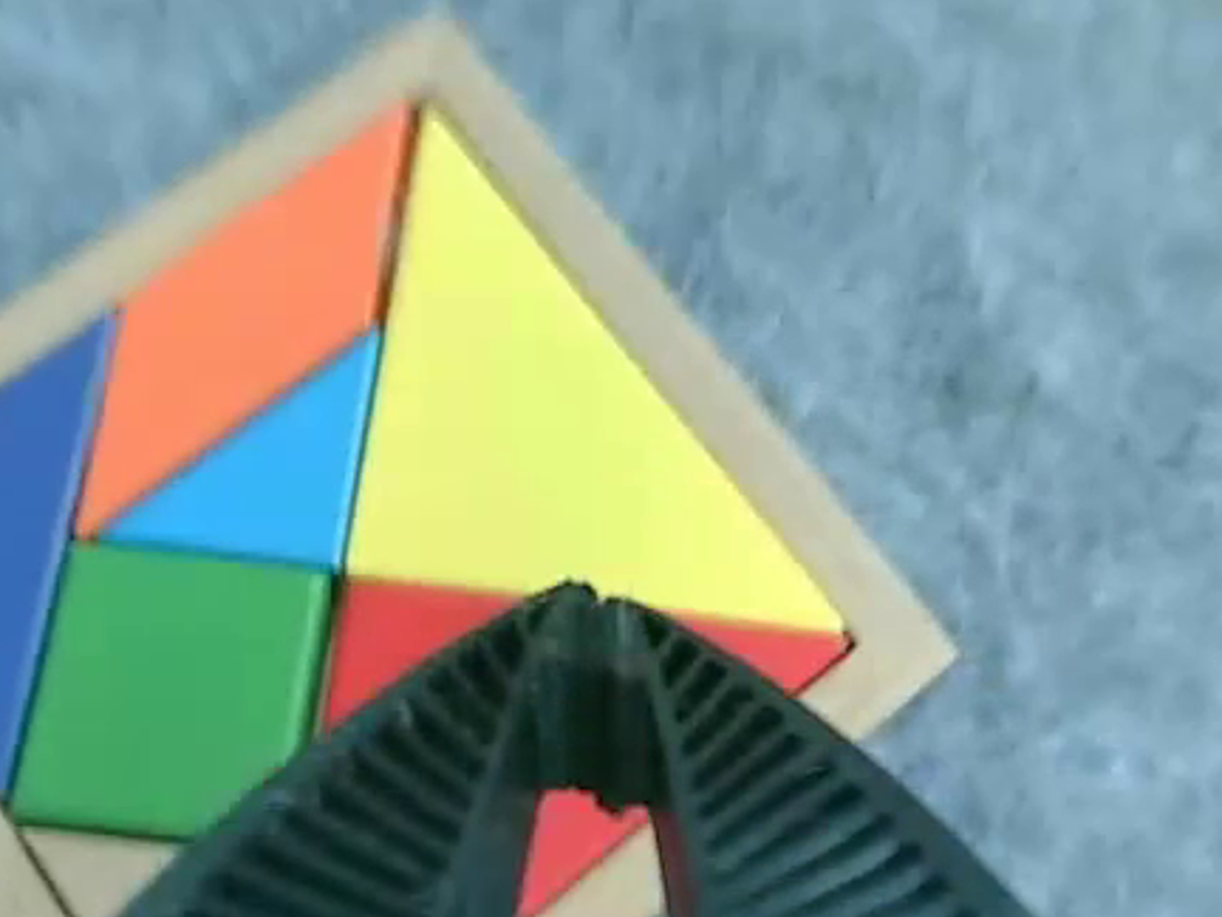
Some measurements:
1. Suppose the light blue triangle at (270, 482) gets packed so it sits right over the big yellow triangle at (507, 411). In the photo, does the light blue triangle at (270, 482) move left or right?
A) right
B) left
A
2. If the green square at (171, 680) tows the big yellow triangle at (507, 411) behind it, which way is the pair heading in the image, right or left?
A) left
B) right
A
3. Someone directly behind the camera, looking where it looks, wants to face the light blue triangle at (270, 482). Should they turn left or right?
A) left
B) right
A
